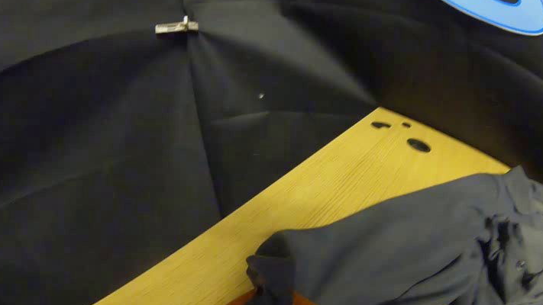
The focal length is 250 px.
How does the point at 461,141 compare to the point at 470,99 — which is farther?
the point at 461,141

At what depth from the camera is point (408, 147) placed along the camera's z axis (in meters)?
0.438

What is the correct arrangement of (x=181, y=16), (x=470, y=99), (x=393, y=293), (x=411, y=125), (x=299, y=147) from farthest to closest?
(x=299, y=147), (x=411, y=125), (x=181, y=16), (x=470, y=99), (x=393, y=293)

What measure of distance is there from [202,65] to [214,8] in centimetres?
16.5

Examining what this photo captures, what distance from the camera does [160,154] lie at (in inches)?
20.82

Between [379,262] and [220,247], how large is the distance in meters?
0.165

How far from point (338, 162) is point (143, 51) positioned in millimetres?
472

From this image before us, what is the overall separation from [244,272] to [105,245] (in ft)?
1.663

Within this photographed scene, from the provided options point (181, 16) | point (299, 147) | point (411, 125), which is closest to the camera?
point (181, 16)

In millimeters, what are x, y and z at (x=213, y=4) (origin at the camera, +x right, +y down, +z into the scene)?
(-130, -395, 458)

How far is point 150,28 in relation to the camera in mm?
422

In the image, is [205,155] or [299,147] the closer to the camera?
[205,155]

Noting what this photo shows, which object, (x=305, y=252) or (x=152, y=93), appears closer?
(x=305, y=252)

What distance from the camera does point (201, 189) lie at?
607mm

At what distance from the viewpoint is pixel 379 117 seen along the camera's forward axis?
567 millimetres

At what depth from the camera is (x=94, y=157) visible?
17.20 inches

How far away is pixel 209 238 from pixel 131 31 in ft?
1.619

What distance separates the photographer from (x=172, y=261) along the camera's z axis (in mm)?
213

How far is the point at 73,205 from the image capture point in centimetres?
41.8

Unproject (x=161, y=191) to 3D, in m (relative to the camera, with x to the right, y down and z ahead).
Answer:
(-0.270, 0.100, 0.549)

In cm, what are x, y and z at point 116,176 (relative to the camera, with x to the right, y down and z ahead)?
(-35.4, 5.0, 47.7)

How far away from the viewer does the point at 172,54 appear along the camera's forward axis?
0.477 m

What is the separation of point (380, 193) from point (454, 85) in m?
0.337
